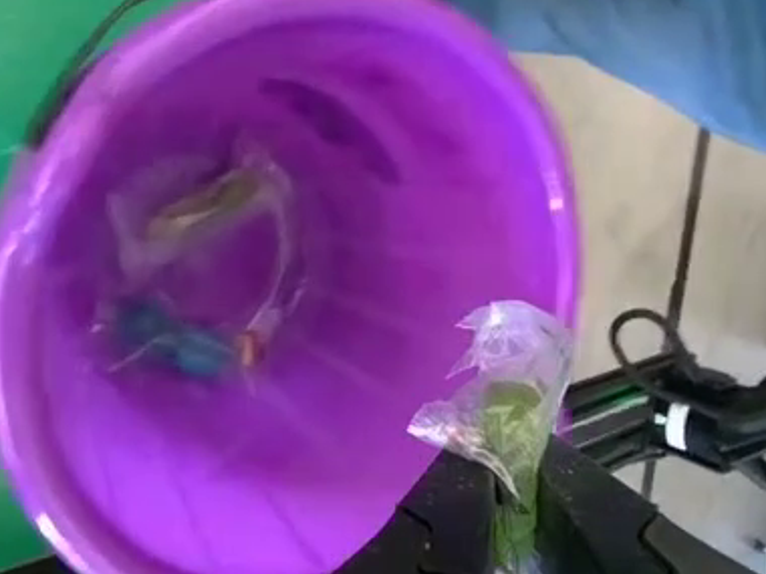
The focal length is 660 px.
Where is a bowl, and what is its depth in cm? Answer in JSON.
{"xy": [263, 276], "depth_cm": 27.9}
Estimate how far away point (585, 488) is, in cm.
8.1
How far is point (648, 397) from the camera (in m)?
0.495
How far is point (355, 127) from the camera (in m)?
0.227
